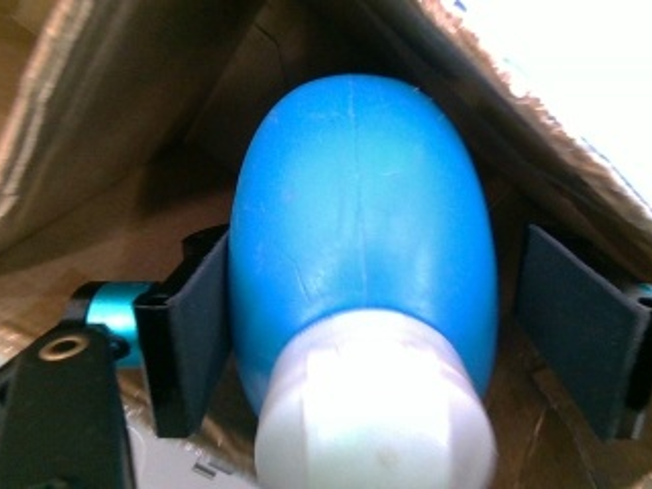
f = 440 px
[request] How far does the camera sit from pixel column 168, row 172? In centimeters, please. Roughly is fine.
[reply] approx. 20 cm
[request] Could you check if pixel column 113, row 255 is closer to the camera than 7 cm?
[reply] no
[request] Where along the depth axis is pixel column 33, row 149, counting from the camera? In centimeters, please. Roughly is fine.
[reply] approx. 8 cm
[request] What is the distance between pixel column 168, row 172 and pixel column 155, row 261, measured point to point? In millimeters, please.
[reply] approx. 67 mm
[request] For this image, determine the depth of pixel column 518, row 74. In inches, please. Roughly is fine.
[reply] approx. 3 in
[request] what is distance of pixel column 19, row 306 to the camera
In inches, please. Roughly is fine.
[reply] approx. 4 in
